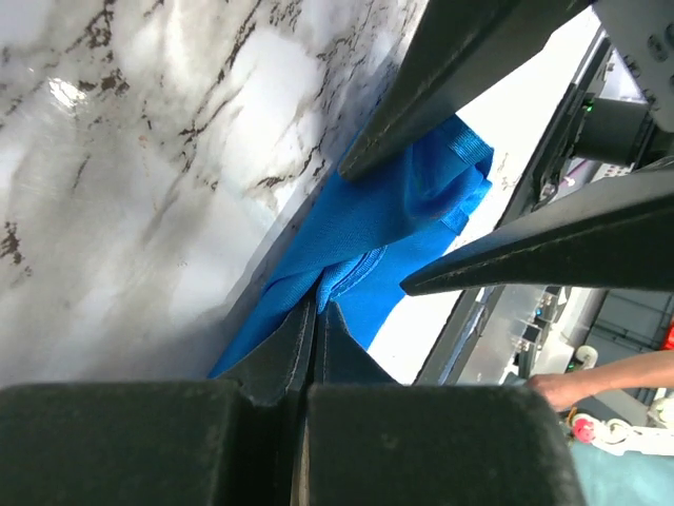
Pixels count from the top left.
The range offset of the surface at (498, 105) beyond the surface at (424, 276) is 5.4 inches.
Of the cloth located at (421, 201) and the surface at (97, 329), the lower depth value goes to the surface at (97, 329).
From where the picture was taken, the surface at (468, 381) is about 19.9 inches away.
Of the pair the surface at (364, 315) and the surface at (99, 117), the one farther out is the surface at (364, 315).
